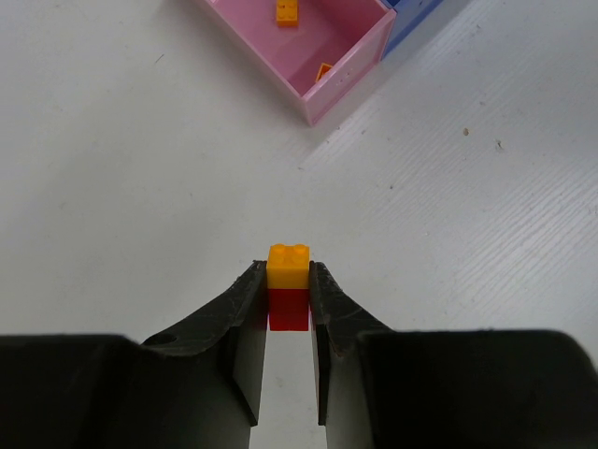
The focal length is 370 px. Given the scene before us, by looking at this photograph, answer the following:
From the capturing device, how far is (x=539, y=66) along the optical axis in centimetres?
27.4

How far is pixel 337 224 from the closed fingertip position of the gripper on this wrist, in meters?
0.150

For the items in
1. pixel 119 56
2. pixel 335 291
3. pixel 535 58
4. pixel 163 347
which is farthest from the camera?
pixel 119 56

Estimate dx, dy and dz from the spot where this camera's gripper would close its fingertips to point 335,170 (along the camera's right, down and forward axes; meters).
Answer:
(0.033, -0.063, 0.142)

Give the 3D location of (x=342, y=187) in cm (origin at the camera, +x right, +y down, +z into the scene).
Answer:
(3.2, -3.4, 29.2)

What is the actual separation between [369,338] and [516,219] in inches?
11.59

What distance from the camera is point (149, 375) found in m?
0.032

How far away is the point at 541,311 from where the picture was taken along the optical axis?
0.284 m

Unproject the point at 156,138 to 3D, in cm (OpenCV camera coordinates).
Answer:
(-12.1, -7.6, 30.3)

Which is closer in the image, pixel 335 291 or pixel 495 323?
pixel 335 291

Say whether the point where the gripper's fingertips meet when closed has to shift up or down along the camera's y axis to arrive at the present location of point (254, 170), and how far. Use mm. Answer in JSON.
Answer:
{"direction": "up", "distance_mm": 64}

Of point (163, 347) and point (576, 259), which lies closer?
point (163, 347)

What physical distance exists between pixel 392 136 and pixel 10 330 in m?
0.374

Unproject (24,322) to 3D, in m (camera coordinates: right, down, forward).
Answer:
(-0.248, 0.083, 0.324)

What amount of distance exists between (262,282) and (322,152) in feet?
0.642

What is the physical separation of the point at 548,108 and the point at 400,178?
0.123 m

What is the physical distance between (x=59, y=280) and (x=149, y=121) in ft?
0.528

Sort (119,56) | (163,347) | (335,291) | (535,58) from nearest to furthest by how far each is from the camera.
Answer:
(163,347)
(335,291)
(535,58)
(119,56)

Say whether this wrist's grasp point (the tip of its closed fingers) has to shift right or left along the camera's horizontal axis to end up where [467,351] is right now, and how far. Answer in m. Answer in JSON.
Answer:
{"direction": "right", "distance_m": 0.021}

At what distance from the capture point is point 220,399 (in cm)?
5.7

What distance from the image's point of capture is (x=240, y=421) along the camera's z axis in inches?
2.72

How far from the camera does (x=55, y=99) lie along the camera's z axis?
30.9cm

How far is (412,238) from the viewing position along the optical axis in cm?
29.0

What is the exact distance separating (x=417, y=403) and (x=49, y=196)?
0.368 m

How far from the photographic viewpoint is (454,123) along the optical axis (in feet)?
0.924

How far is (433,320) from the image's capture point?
29.2 centimetres
